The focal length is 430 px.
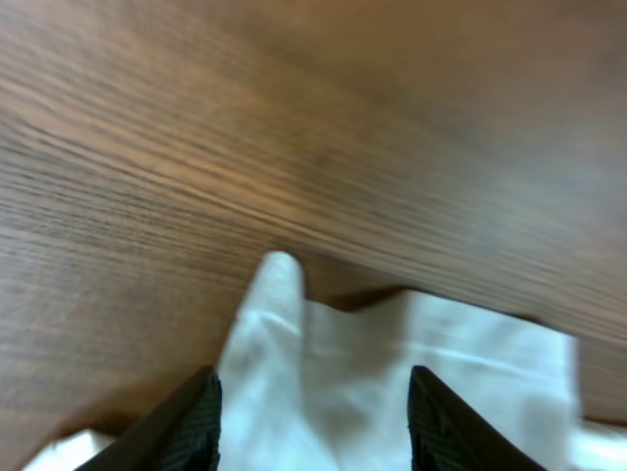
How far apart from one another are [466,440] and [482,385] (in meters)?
0.133

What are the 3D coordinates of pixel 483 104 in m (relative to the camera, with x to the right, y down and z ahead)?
(0.057, -0.044, 0.141)

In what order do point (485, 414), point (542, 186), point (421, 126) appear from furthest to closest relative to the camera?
point (485, 414)
point (542, 186)
point (421, 126)

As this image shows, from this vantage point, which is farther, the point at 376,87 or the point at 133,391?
the point at 133,391

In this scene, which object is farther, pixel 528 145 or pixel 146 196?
pixel 528 145

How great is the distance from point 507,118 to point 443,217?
0.132 ft

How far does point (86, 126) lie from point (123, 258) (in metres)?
0.041

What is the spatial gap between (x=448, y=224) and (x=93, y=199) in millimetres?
119

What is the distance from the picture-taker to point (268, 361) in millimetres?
151

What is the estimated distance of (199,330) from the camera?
14.9 cm

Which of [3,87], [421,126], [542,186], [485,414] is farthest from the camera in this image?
[485,414]

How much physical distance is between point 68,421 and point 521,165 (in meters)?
0.188

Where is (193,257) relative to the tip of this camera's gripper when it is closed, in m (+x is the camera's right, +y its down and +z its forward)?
(-0.039, -0.027, 0.043)

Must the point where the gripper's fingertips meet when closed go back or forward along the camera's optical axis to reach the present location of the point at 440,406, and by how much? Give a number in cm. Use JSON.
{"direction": "back", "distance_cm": 2.2}

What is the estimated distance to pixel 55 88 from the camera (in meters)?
0.111

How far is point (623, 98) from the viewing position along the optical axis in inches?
6.03

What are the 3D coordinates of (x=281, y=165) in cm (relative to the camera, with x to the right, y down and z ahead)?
(-1.0, -2.2, 13.3)

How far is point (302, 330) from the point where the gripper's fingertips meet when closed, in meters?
0.058

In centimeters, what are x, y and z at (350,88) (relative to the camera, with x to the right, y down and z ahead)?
(1.1, -4.5, 12.9)

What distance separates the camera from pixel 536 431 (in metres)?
0.187

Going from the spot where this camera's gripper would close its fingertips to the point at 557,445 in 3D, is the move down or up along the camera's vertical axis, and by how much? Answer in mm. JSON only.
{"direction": "down", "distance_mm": 60}

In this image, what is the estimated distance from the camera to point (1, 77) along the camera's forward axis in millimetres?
108

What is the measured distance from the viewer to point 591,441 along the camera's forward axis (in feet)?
0.741

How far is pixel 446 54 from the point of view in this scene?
0.132 meters

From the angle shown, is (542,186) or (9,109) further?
(542,186)

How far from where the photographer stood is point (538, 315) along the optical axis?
0.608 ft

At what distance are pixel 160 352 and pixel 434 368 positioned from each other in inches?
4.16
